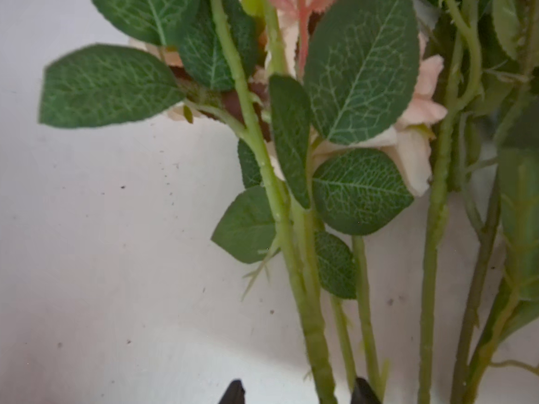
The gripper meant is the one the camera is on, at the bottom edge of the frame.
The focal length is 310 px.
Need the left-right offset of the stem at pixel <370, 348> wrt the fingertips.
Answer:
For the stem at pixel <370, 348>: 3.1 centimeters to the right.
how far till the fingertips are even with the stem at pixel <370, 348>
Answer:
About 3.5 centimeters along the axis.
